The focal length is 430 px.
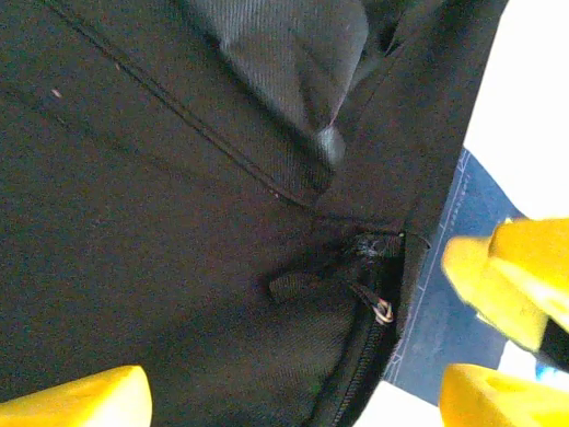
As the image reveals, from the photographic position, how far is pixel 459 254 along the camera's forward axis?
204 millimetres

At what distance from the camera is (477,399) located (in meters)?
0.07

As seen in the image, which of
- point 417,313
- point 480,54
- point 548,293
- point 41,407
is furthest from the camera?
point 417,313

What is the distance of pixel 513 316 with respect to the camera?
0.20m

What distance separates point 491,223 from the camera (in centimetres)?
35.8

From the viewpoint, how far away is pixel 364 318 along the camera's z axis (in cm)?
17.3

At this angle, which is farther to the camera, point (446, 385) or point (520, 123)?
point (520, 123)

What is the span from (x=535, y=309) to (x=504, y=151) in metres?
0.24

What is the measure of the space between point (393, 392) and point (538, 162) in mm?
309

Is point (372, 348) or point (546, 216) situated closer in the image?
point (372, 348)

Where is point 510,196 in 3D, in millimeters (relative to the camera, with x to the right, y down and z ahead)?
(218, -16, 411)

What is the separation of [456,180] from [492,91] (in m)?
0.10

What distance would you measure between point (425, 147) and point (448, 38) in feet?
0.19

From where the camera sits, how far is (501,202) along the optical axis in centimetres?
36.7

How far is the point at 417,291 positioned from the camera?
0.981ft

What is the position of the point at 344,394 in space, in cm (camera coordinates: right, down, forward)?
(2.3, 6.9, 16.0)

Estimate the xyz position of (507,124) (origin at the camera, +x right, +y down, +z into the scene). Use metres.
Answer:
(0.206, -0.082, 0.397)

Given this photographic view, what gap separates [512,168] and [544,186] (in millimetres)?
91

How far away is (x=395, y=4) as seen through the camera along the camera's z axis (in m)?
0.19

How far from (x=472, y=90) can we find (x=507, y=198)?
0.614 feet

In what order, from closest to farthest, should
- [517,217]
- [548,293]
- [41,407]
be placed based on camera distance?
[41,407] < [548,293] < [517,217]

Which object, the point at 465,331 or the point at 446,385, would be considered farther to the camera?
the point at 465,331

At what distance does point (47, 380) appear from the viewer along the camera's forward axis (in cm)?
13.8
